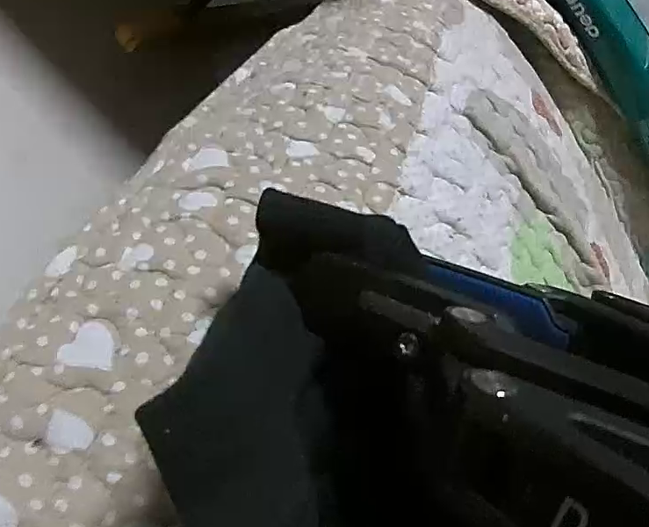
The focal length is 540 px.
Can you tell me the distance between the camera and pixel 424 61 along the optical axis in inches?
11.30

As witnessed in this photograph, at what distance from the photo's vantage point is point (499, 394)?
0.063 metres

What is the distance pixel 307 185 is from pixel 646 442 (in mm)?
160

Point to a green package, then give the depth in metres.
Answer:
(628,45), 0.419 metres

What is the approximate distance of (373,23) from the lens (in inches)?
11.82

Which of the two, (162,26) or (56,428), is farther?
(162,26)

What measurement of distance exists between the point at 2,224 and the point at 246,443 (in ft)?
1.409

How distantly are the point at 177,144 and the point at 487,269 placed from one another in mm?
141

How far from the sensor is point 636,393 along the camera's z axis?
7.0 centimetres

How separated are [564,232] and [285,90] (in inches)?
7.30

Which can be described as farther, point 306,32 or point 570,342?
point 306,32

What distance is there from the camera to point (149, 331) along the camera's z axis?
148 millimetres

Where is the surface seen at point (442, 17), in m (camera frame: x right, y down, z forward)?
(0.081, -0.166, 0.331)

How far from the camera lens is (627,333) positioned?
0.115 metres

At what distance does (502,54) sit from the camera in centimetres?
36.4

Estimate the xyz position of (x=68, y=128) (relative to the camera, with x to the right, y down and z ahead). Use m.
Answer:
(-0.257, -0.148, 0.504)

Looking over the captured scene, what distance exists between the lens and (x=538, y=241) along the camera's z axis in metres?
0.288

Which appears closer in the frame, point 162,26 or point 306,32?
point 306,32
